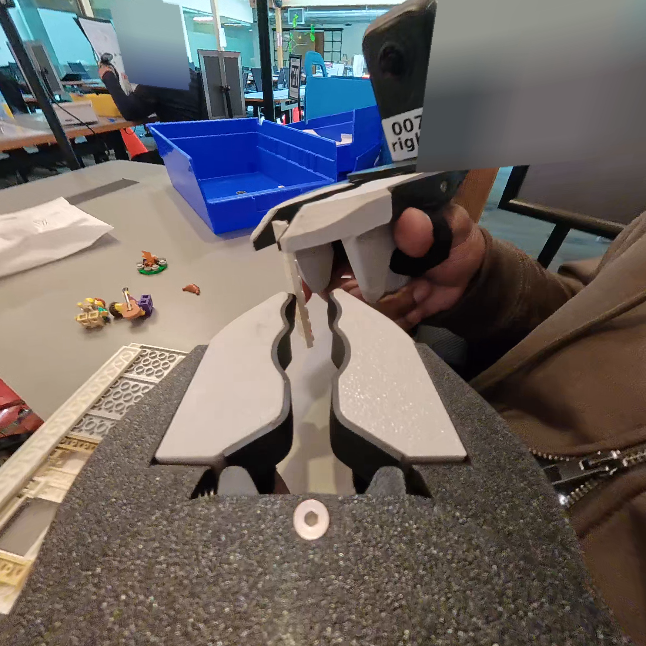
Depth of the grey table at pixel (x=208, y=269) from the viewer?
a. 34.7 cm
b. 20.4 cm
a.
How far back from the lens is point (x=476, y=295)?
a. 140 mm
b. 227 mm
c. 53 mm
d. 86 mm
b.
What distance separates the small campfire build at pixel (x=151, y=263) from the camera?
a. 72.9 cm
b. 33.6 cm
b.
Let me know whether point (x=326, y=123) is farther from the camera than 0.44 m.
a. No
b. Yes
b.
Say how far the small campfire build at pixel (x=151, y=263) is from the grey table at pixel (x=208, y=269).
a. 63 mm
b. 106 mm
a.
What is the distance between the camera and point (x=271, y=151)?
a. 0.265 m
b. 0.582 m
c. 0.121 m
b.
